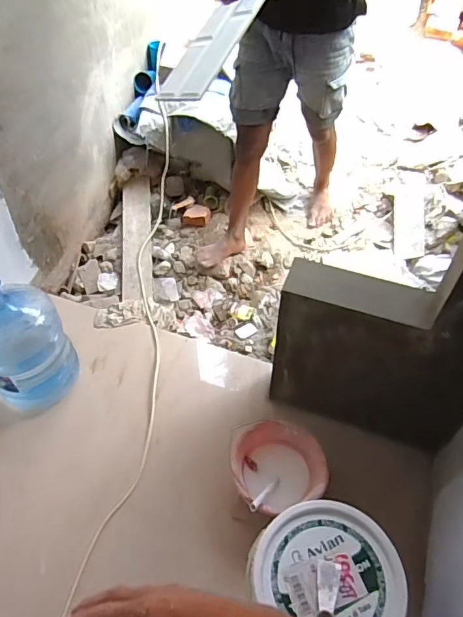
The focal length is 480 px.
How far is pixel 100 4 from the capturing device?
1764 mm

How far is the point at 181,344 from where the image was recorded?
1.762m

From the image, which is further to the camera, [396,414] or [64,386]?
[64,386]

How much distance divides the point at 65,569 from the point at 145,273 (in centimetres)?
108.7

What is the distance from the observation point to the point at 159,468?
4.778 feet

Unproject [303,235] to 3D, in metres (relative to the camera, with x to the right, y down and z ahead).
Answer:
(0.321, -0.327, 2.138)

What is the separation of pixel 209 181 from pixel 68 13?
85.8 cm

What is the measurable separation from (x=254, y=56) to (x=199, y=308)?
92.5 centimetres

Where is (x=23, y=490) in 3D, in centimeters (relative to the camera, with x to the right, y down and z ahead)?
(-62.0, 54.0, 142.8)

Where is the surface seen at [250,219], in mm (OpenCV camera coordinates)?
(87, -402, 2167)

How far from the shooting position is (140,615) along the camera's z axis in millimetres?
388

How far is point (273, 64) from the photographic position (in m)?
1.517

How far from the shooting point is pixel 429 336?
1123mm

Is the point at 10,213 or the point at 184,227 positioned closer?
the point at 10,213

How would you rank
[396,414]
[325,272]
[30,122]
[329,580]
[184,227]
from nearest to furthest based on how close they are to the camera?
1. [329,580]
2. [325,272]
3. [396,414]
4. [30,122]
5. [184,227]

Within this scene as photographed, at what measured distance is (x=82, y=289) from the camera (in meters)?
1.974

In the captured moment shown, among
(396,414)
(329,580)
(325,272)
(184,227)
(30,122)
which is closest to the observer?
(329,580)

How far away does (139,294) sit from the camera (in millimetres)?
1926

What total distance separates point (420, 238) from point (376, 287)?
0.979 meters

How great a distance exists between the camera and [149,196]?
6.960ft

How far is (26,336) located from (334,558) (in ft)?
3.263

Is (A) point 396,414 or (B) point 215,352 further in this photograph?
(B) point 215,352

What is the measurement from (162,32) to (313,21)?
3.276ft
